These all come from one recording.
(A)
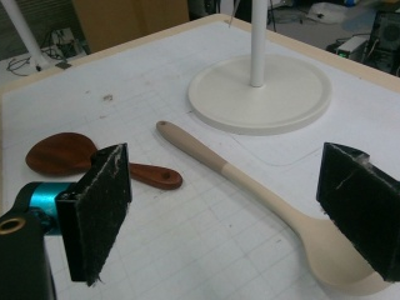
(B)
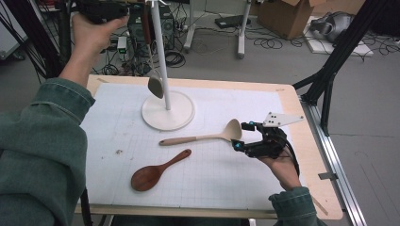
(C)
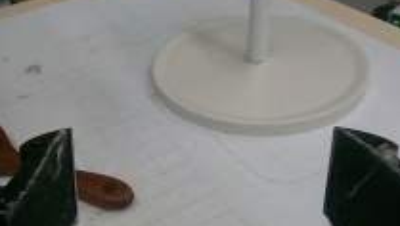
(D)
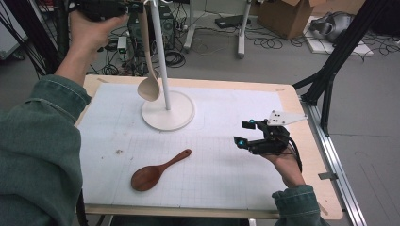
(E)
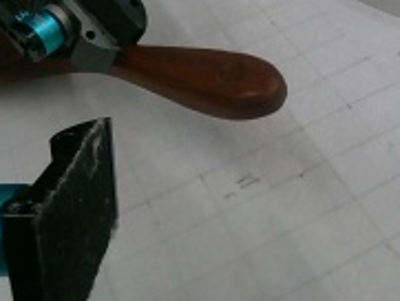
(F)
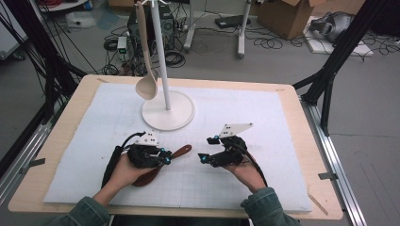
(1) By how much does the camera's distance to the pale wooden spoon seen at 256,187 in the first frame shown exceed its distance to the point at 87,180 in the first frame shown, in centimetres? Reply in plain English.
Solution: The pale wooden spoon seen at 256,187 in the first frame shown sits 19.0 centimetres further back.
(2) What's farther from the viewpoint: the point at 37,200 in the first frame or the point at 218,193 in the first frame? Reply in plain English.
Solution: The point at 218,193 in the first frame, it's more distant.
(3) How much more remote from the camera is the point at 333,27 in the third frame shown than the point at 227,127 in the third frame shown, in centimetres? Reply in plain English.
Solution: My estimate is 14.6 centimetres.
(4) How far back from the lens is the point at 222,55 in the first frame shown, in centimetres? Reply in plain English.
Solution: Estimated at 52.3 centimetres.
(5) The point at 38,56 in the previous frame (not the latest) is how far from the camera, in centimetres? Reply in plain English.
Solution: The point at 38,56 in the previous frame (not the latest) sits about 17.8 centimetres away.
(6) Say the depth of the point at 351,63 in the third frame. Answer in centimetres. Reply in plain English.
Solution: Approximately 41.0 centimetres.
